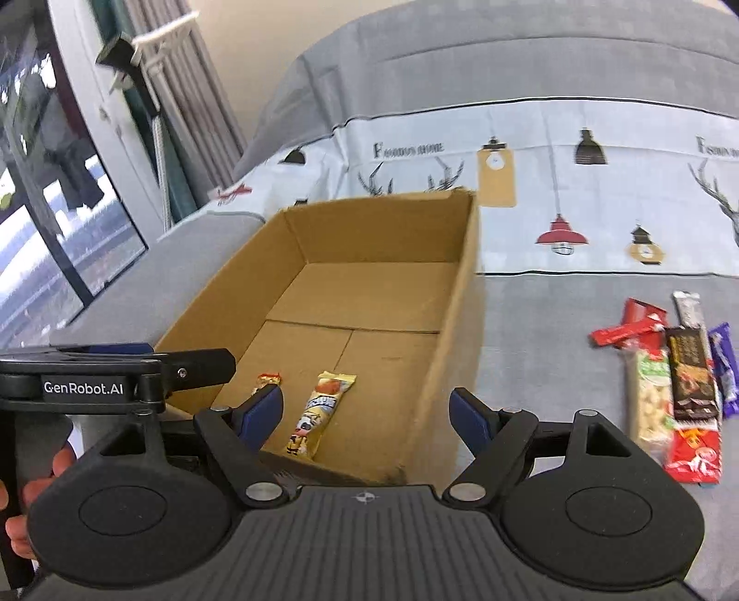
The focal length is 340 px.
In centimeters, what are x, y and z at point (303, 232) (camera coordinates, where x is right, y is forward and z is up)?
(-10.0, 50.6, 12.1)

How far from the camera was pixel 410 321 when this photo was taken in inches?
15.52

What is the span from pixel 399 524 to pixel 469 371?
0.875 ft

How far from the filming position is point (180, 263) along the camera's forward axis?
40.2 centimetres

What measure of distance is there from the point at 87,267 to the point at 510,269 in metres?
2.762

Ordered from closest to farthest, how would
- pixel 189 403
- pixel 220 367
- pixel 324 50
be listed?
pixel 220 367 < pixel 189 403 < pixel 324 50

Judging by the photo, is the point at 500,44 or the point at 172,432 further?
the point at 500,44

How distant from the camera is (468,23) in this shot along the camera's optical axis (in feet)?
1.474

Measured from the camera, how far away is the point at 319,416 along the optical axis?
11.63 inches

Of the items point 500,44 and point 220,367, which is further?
point 500,44

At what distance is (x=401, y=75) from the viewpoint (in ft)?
1.770

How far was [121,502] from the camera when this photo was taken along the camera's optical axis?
0.044m

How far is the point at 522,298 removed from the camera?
411mm

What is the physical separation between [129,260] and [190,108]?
6.538 ft

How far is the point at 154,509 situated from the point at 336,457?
0.264 metres

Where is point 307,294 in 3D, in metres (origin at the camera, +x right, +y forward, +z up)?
(-0.088, 0.484, 0.025)

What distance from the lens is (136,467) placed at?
0.181 ft

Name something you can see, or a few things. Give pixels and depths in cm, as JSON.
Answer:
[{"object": "grey sofa seat", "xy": [545, 323], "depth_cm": 36.8}, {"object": "red pack", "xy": [630, 326], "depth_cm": 30.5}]
